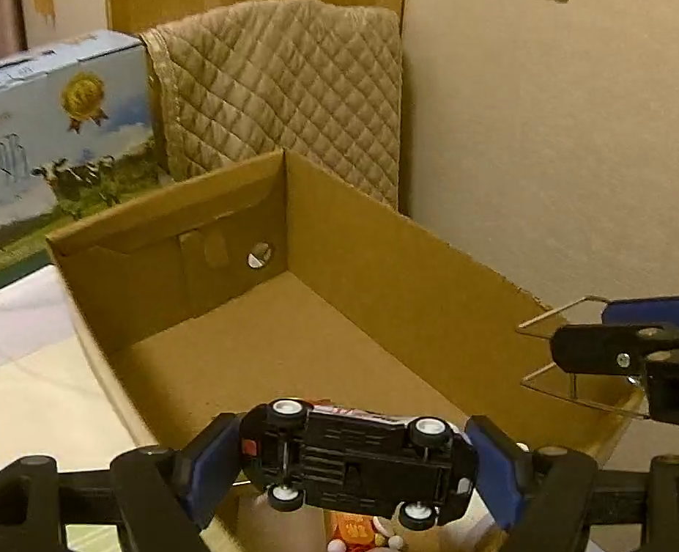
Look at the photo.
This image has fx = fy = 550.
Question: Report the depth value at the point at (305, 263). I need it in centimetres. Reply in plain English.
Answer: The point at (305, 263) appears at a camera distance of 49.0cm.

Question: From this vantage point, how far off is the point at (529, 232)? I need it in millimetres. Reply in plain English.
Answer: The z-distance from the camera to the point at (529, 232) is 834mm.

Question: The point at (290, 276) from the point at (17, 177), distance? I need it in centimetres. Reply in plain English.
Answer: In the real scene, the point at (290, 276) and the point at (17, 177) are separated by 28.3cm, point to point.

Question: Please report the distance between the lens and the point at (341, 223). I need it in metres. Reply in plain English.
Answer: The distance from the camera to the point at (341, 223) is 0.421m.

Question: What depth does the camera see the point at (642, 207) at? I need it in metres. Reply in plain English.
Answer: In camera coordinates, the point at (642, 207) has a depth of 0.660m.

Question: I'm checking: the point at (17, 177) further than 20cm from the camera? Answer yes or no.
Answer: yes

